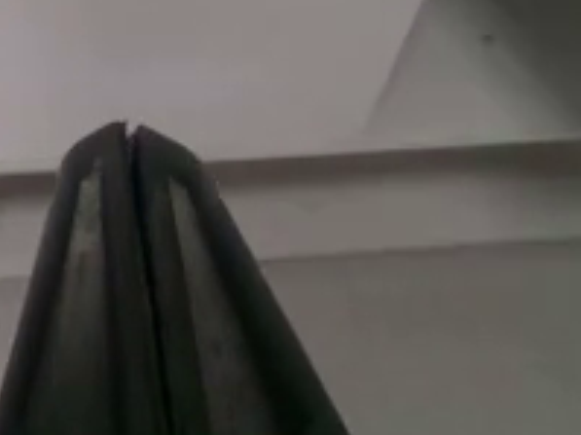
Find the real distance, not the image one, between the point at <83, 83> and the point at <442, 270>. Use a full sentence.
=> distance from the point at <83, 83> to the point at <442, 270> is roughly 38.3 cm
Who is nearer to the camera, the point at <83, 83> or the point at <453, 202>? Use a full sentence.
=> Of the point at <83, 83> and the point at <453, 202>, the lower depth value goes to the point at <83, 83>.
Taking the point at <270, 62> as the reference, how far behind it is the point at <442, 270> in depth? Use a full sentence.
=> In this image, the point at <442, 270> is behind the point at <270, 62> by roughly 24.6 cm.
